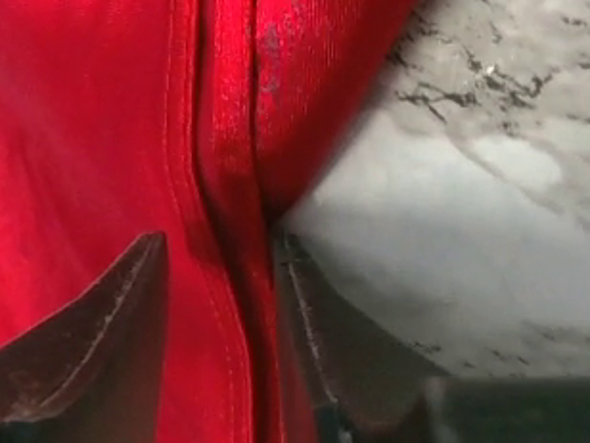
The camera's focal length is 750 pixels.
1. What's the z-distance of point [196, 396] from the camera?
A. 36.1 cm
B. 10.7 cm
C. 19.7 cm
C
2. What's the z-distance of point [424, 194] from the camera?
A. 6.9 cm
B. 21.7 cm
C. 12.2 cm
C
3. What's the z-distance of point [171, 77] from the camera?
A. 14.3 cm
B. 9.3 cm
A
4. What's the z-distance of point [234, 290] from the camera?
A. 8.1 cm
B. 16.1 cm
B
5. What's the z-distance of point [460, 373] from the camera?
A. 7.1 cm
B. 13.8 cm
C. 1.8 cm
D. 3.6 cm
B
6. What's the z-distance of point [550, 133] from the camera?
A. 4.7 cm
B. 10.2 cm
B
